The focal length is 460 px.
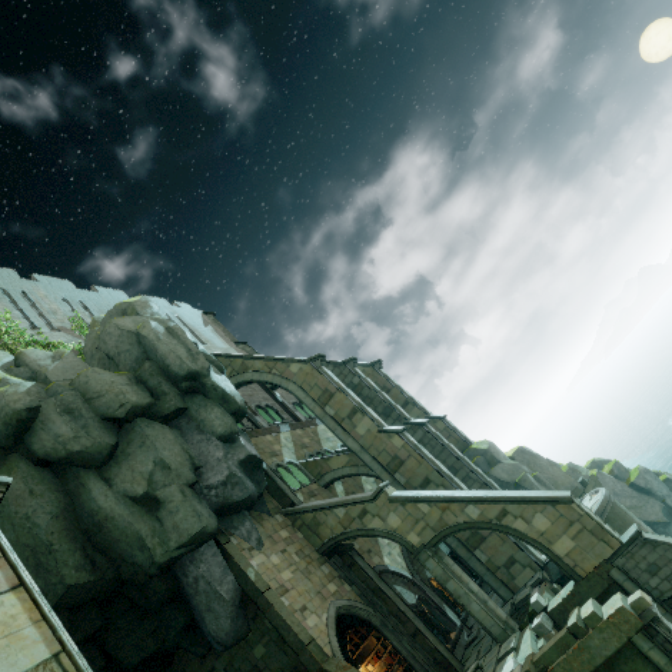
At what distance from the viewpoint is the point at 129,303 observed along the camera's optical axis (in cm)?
2416

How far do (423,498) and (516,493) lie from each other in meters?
3.69

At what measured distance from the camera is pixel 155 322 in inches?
867

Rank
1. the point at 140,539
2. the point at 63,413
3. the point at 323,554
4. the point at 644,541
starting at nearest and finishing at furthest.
the point at 644,541 < the point at 140,539 < the point at 63,413 < the point at 323,554

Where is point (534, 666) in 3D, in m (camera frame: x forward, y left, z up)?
(11.96, -5.80, -9.75)

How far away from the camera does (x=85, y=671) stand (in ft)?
22.8

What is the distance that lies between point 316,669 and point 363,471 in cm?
1004

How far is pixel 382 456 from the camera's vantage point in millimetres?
23461

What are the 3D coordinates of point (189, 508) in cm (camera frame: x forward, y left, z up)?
(1723, 541, -657)

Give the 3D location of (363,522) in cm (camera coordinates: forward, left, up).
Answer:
(1915, -126, -822)

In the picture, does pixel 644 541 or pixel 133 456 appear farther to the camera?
pixel 133 456

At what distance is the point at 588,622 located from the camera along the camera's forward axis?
448 inches

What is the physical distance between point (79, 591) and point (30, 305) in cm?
1679

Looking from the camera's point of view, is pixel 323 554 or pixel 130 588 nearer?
pixel 130 588

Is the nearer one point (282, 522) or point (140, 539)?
point (140, 539)

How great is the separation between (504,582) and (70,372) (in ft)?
70.8

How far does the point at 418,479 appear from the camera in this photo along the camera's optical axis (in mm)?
22431

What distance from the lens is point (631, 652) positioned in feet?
35.9

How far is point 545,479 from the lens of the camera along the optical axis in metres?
26.6

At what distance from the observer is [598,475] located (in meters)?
28.9

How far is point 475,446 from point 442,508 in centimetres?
1258

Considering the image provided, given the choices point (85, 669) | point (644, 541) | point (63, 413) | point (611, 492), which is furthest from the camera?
point (611, 492)

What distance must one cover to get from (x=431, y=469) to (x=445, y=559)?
207 inches
